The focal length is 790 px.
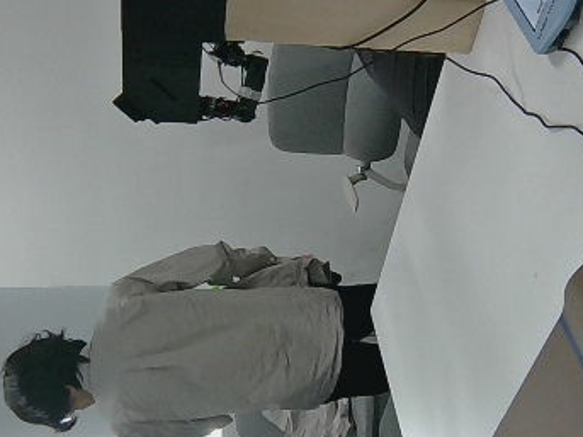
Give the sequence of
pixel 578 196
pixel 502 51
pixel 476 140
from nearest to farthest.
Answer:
pixel 578 196
pixel 502 51
pixel 476 140

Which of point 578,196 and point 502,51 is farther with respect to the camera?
point 502,51

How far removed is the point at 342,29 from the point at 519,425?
65.7cm

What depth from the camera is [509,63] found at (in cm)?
113.6

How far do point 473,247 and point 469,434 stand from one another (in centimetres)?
30.4

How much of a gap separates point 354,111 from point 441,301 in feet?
3.755

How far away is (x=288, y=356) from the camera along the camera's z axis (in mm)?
2183

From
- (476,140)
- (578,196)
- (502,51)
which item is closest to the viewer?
(578,196)

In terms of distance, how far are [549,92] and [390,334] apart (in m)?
0.770

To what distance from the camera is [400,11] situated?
3.985ft

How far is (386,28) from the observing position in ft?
4.000

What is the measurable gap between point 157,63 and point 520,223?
23.40 inches

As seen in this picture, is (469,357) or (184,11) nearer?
(184,11)

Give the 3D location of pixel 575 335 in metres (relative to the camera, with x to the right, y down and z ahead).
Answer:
(0.276, 0.114, 0.750)

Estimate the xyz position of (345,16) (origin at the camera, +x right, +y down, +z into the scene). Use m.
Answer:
(0.083, -0.307, 1.208)

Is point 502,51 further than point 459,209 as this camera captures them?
No

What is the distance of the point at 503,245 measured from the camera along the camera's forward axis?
1.139 metres

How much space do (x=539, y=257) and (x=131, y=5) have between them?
2.215 feet

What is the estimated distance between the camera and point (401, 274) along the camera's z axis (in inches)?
62.52

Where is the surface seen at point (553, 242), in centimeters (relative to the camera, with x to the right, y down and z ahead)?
(33.8, 3.1, 100.2)

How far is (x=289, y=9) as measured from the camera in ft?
3.906

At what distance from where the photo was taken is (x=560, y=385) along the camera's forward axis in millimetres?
781

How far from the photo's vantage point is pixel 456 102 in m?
1.327
